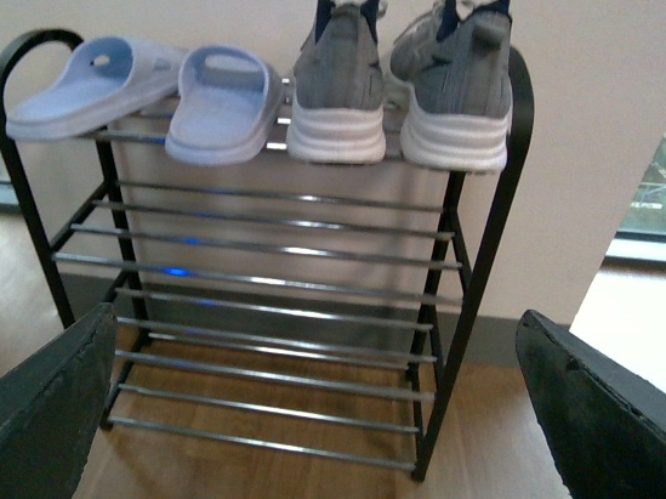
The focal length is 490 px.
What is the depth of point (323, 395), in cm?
79.4
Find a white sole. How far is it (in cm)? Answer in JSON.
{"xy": [324, 135], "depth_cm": 37.3}
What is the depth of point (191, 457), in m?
0.715
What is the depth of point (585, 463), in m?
0.079
